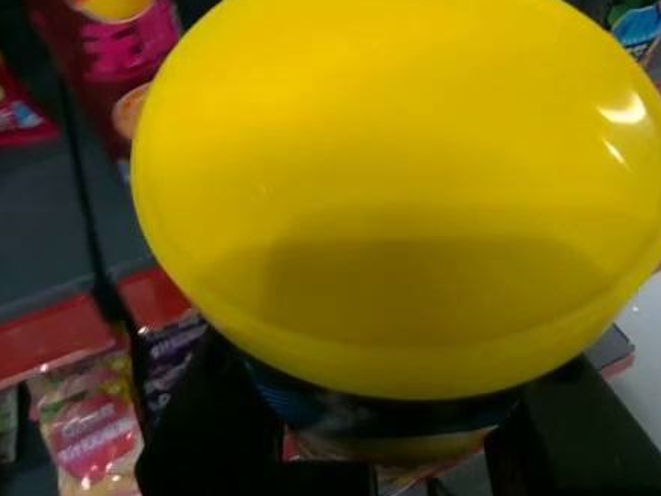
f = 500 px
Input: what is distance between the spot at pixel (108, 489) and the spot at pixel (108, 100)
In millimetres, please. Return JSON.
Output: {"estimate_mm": 524}
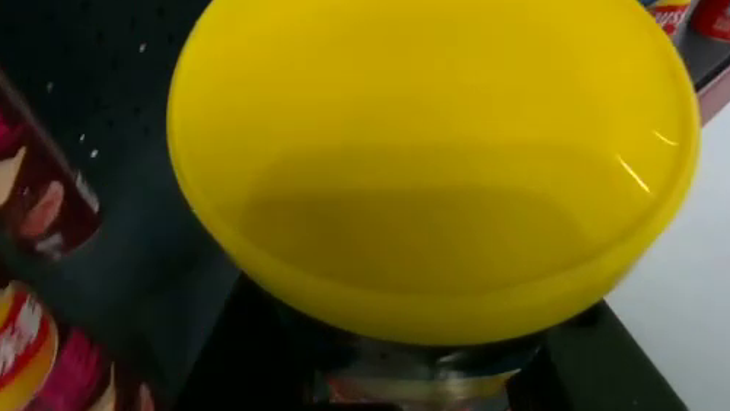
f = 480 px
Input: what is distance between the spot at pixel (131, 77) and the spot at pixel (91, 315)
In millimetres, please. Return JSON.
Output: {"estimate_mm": 196}
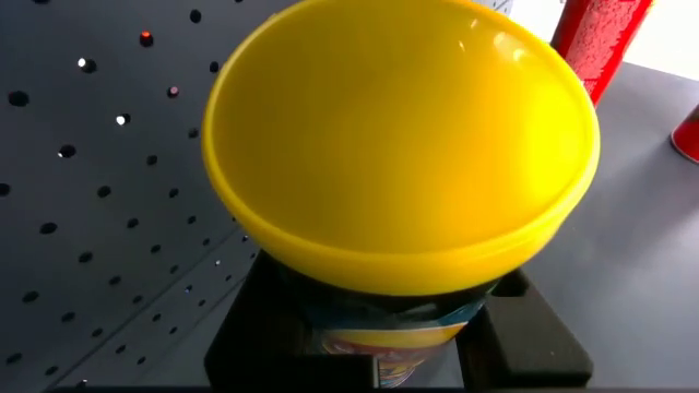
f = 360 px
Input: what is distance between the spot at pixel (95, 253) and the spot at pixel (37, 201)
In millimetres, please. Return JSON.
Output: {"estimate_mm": 40}
